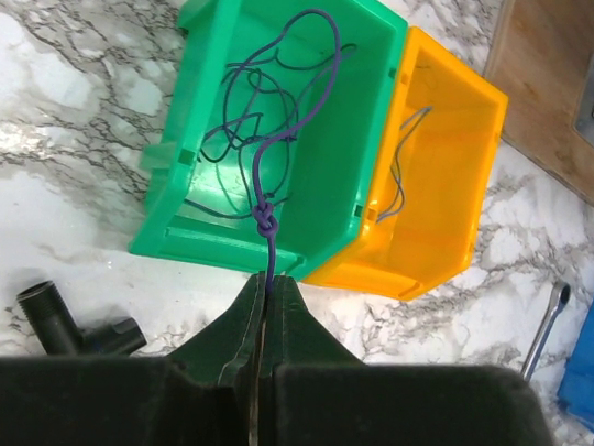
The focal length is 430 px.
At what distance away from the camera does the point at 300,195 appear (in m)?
0.310

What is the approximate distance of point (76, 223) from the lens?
0.825 feet

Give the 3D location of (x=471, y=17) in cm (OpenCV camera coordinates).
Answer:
(17.1, -20.2, 42.6)

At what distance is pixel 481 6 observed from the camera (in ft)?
1.418

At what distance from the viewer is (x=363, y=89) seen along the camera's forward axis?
0.915ft

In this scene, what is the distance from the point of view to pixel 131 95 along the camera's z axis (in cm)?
26.1

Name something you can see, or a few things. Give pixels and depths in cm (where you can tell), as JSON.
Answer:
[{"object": "thin purple wire", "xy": [265, 220]}, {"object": "green bin", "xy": [174, 172], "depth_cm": 20.3}]

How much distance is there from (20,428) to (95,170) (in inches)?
9.86

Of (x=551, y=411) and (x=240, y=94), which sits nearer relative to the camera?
(x=240, y=94)

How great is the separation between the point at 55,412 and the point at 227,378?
0.111ft

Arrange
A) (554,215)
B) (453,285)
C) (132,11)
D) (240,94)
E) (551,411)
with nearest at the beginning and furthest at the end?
(132,11)
(240,94)
(453,285)
(554,215)
(551,411)

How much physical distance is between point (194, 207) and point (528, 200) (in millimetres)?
417

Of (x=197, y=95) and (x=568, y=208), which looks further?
(x=568, y=208)

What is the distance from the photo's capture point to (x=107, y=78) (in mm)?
253

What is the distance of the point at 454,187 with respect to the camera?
350 mm

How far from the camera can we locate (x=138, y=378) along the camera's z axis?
3.4cm

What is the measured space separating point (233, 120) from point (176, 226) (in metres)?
0.092

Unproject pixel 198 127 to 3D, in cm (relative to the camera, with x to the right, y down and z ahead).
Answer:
(-4.7, -4.5, 20.5)
